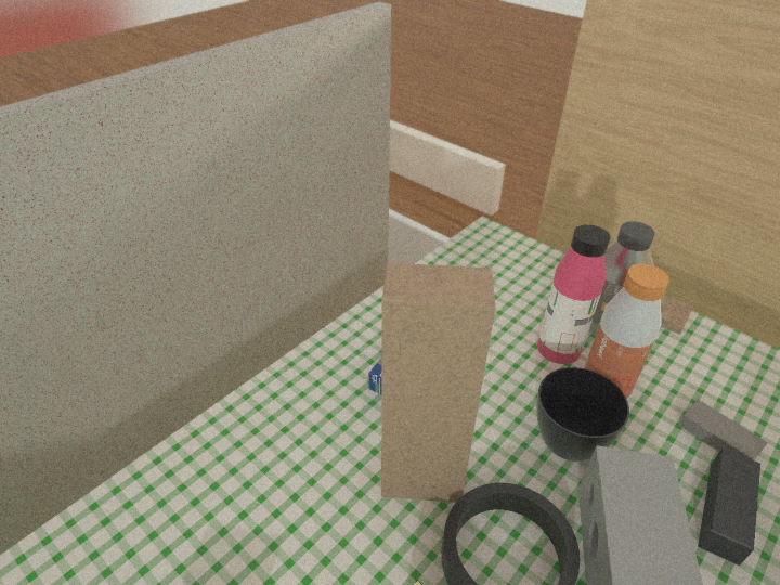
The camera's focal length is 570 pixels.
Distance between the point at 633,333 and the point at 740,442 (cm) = 14
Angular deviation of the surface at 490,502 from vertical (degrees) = 0
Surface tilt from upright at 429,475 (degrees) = 0
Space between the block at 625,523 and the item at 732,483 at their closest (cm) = 3
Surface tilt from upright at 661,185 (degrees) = 0
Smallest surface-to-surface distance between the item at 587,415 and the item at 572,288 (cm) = 5
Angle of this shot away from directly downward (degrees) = 49
